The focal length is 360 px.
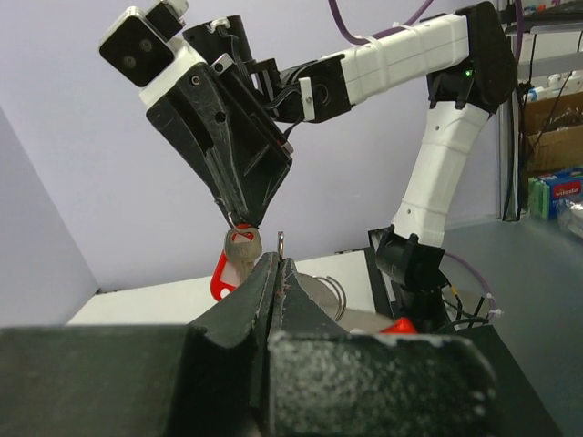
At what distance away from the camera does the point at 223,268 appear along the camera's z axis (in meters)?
0.212

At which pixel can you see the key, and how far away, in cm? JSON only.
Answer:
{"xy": [241, 251], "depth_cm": 21.1}

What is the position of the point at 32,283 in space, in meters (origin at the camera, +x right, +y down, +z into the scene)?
(-0.564, 0.134, 0.776)

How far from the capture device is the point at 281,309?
3.50 inches

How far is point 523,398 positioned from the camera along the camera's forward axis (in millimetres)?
413

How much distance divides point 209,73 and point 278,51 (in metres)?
0.502

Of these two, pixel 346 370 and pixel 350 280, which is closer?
pixel 346 370

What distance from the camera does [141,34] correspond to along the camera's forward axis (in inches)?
9.85

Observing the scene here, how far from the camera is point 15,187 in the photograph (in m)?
0.775

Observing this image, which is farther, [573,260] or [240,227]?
[573,260]

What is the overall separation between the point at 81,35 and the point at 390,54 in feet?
2.133

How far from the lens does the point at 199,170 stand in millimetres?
248

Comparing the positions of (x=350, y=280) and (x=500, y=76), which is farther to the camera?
(x=350, y=280)

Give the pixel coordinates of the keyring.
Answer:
(281,244)

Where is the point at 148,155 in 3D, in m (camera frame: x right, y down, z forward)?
(-0.321, -0.153, 0.809)

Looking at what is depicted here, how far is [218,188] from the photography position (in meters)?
0.234

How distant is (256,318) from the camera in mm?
83

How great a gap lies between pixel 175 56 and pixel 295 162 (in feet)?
1.758

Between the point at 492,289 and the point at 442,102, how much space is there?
0.333 m
